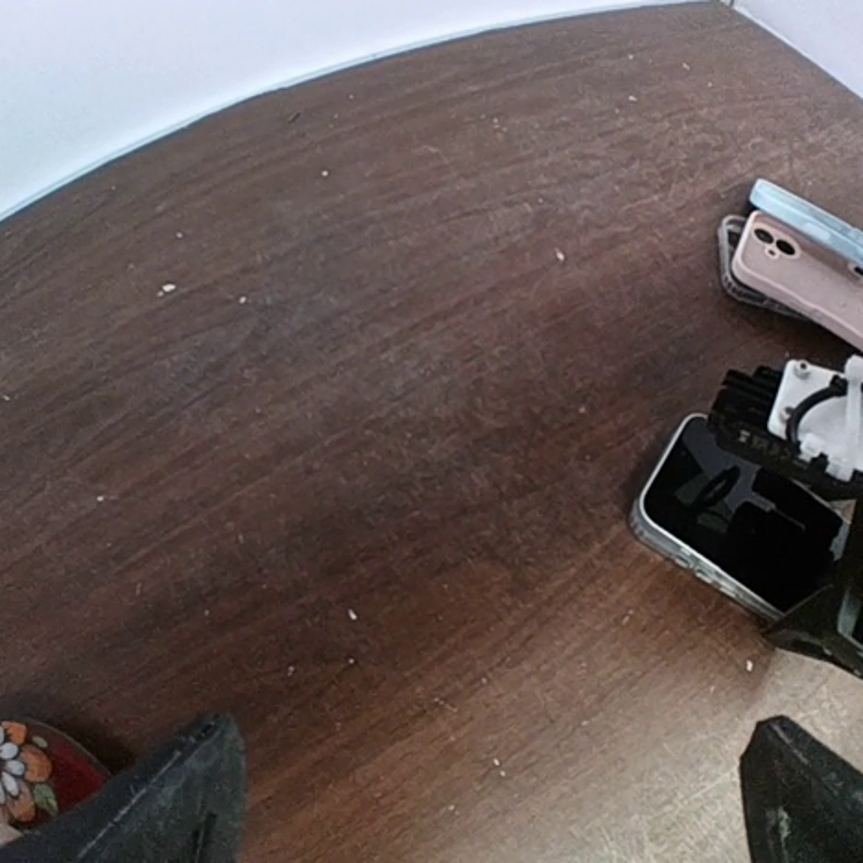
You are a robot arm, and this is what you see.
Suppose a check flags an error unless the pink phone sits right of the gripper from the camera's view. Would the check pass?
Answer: yes
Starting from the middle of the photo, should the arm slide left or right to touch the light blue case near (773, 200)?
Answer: right
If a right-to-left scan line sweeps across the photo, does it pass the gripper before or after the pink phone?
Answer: after
